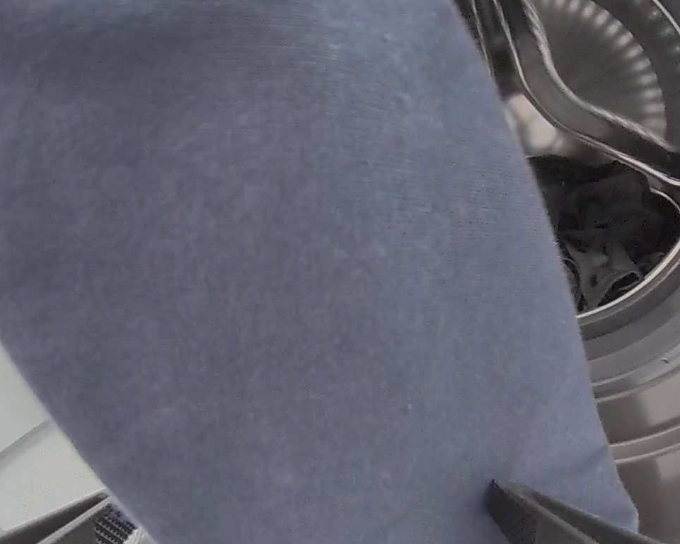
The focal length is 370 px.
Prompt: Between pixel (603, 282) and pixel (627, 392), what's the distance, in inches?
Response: 4.6in

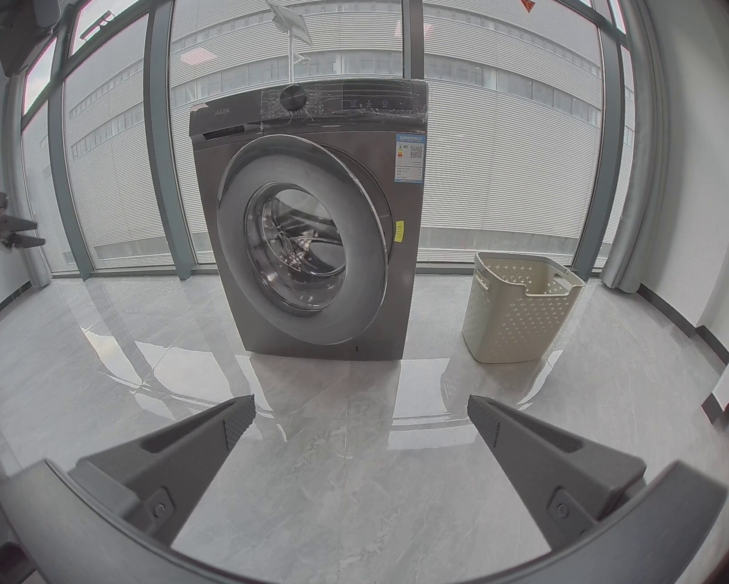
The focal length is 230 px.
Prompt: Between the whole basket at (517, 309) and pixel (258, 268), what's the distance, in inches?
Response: 31.4in

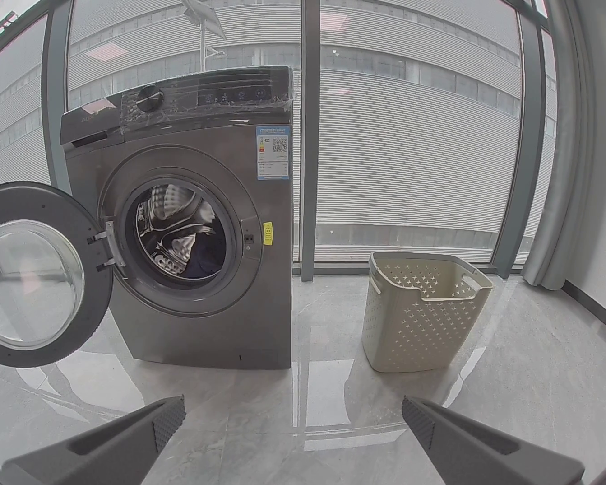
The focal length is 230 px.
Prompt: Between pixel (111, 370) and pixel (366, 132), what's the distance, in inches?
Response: 60.4in

